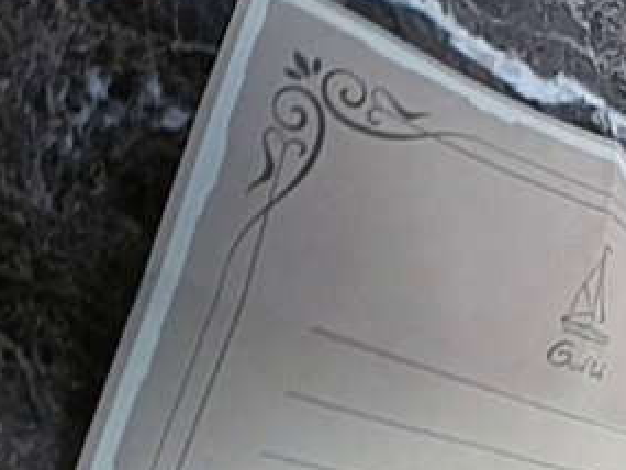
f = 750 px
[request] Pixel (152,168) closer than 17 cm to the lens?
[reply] yep
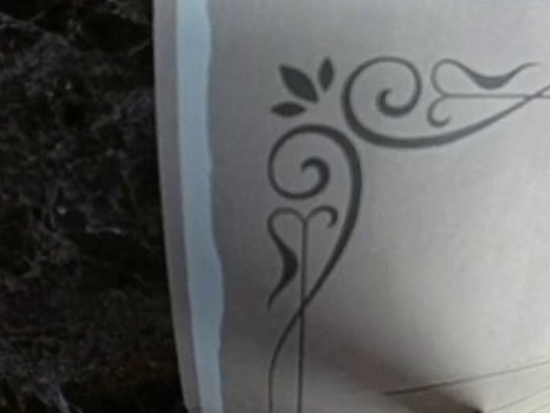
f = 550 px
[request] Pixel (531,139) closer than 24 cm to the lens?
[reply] yep
